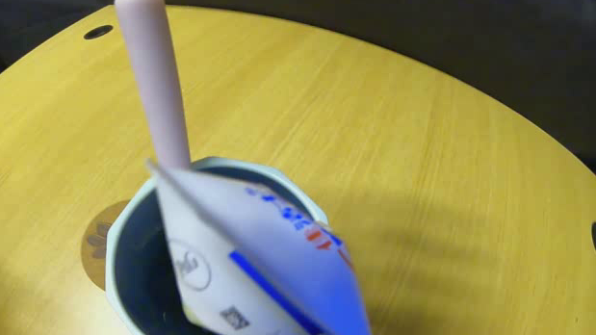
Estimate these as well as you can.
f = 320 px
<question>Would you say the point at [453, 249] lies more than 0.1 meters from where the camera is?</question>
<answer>yes</answer>
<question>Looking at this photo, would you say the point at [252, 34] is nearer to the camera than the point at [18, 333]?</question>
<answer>no</answer>
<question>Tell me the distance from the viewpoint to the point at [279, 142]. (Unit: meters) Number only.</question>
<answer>0.247</answer>
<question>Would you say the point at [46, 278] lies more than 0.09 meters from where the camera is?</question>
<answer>yes</answer>
